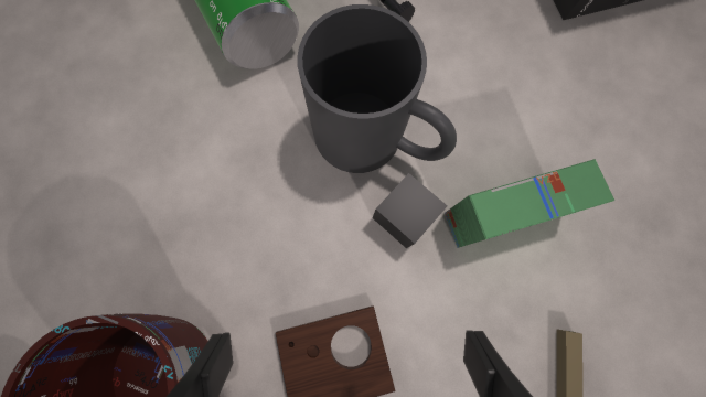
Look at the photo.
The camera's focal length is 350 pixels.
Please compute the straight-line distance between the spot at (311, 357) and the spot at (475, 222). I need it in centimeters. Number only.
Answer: 14.9
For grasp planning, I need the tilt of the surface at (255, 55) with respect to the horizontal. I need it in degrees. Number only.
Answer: 90
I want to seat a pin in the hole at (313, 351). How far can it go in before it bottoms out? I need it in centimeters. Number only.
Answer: 0.4
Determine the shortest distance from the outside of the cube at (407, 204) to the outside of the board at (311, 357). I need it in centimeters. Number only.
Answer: 5.1
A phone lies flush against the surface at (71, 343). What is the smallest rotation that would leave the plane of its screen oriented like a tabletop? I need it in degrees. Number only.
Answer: 86
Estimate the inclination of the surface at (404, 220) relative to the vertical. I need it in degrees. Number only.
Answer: 90
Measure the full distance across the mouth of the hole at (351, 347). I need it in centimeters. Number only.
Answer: 3.0
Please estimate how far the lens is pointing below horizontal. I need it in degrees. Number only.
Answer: 77
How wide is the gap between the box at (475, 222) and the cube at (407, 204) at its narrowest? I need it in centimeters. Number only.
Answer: 0.8
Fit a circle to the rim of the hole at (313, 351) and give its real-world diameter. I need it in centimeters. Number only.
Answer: 0.9
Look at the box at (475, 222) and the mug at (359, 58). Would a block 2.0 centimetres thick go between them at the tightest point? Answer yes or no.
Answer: yes
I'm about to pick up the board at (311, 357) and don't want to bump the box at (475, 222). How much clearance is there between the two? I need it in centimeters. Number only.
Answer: 8.1
